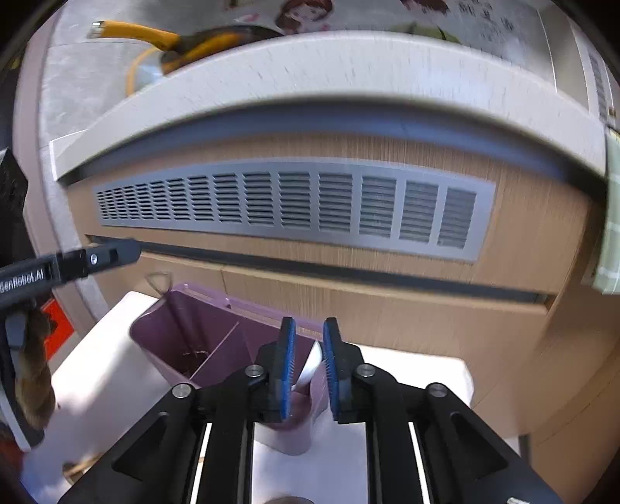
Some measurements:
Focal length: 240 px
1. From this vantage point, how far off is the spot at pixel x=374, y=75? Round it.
Around 12 cm.
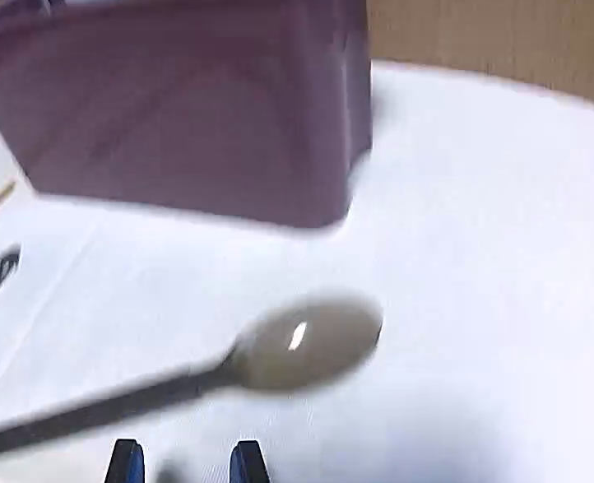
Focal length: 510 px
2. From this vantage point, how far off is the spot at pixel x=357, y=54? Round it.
Around 20 cm.
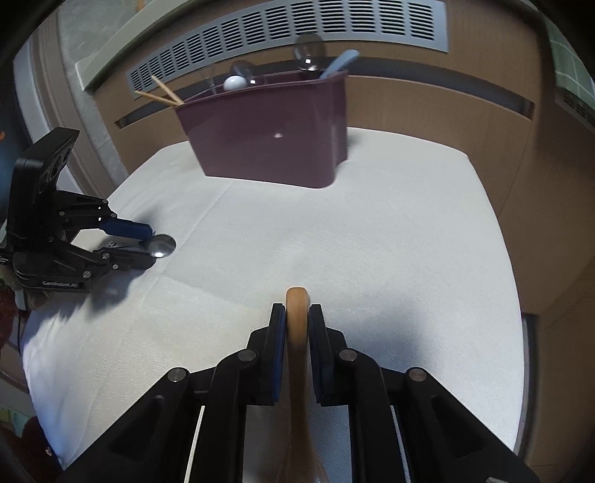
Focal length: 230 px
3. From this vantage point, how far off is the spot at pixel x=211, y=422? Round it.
Around 5 cm.
